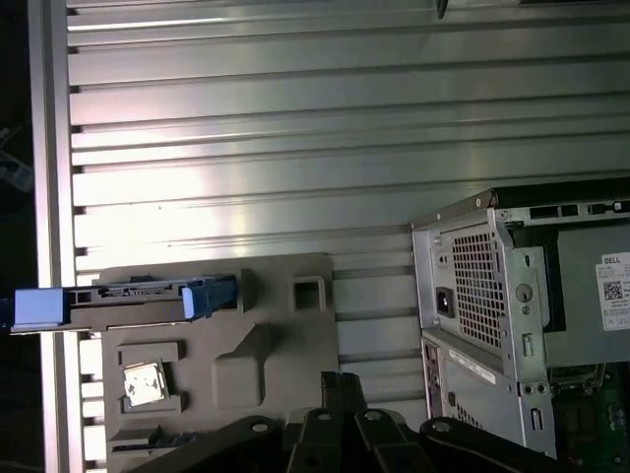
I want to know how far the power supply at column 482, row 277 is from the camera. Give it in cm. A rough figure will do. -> 26
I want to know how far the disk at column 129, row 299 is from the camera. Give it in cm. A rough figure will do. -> 22
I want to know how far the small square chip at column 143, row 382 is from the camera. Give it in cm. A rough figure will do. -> 34
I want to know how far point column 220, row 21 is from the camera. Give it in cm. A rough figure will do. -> 38
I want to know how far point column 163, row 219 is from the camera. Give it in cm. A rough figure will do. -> 37
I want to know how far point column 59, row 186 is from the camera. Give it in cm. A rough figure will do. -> 37
